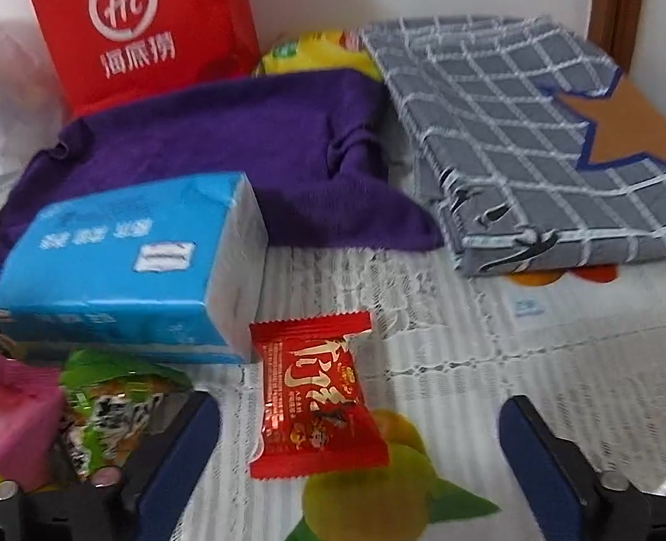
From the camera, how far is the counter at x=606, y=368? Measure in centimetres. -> The depth is 15.7cm.
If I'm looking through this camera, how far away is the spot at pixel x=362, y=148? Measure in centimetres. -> 23.6cm from the camera.
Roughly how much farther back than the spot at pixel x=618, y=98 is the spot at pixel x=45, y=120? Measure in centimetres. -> Roughly 9.4cm farther from the camera.
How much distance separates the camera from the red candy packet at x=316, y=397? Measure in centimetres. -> 14.7cm, roughly.
